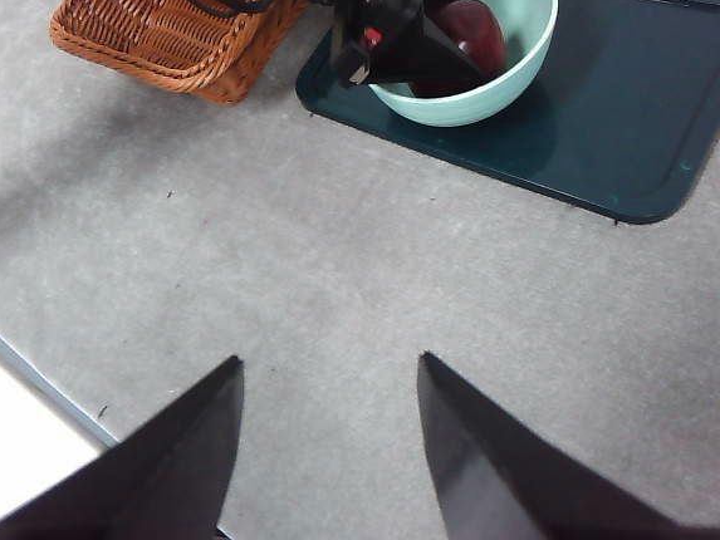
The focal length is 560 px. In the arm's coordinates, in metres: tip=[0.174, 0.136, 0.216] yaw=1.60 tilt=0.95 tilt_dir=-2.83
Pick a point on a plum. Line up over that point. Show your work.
Plum: at (475, 32)
Where the gripper would land: (466, 483)
Gap right in the image ~ 0.042 m
Gap up in the image ~ 0.226 m
Image right, in the arm's axes = (cos(yaw), sin(yaw)) = (cos(1.60), sin(1.60)) = (-0.029, 1.000)
Image up, in the arm's axes = (-sin(yaw), cos(yaw)) = (-1.000, -0.029)
Move = gap right * image right + gap up * image up = 0.042 * (-0.029, 1.000) + 0.226 * (-1.000, -0.029) = (-0.227, 0.035) m
Goal = tip + move = (0.174, 0.136) + (-0.227, 0.035) = (-0.053, 0.171) m
Length of the move = sqrt((-0.227)**2 + 0.035**2) = 0.230 m
Already lined up (within 0.02 m)? 0.230 >= 0.02, so no
